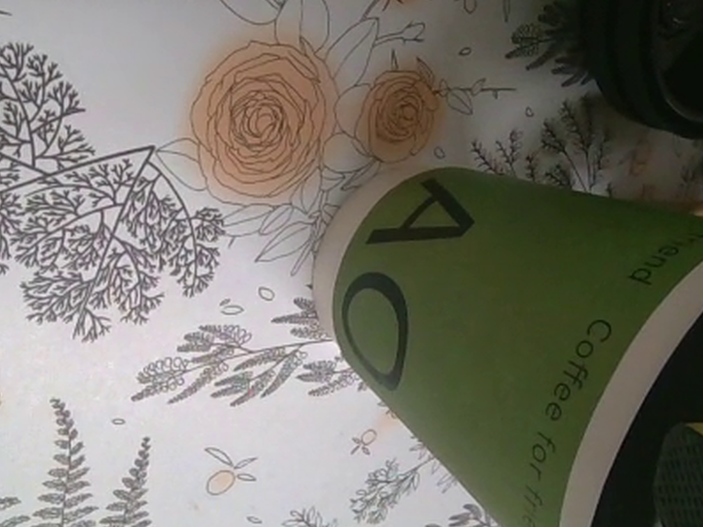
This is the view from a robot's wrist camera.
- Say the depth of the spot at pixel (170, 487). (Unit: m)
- 0.191m, roughly.
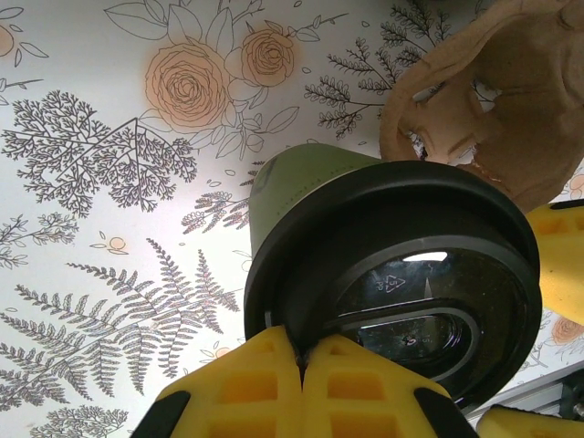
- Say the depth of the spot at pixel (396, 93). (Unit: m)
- 0.153m, roughly.
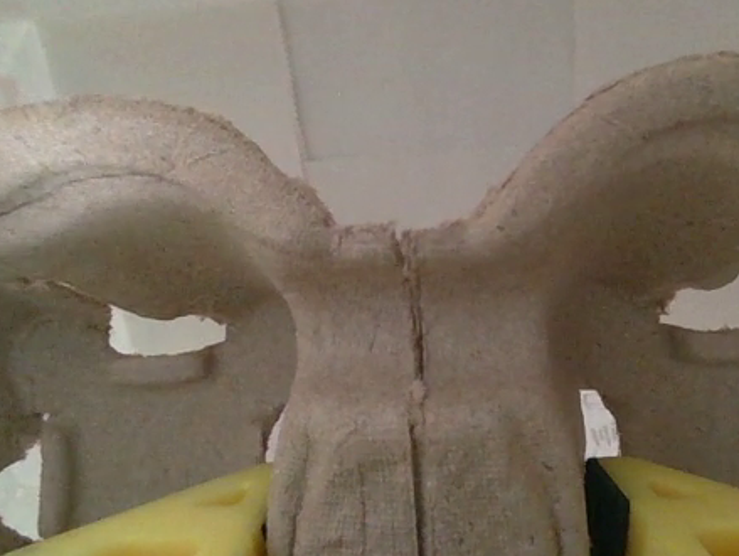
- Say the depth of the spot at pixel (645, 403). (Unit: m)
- 0.090m, roughly.
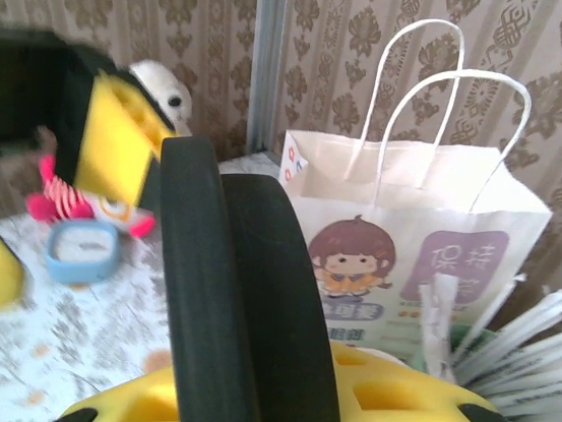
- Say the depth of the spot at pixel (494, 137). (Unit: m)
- 0.498m, roughly.
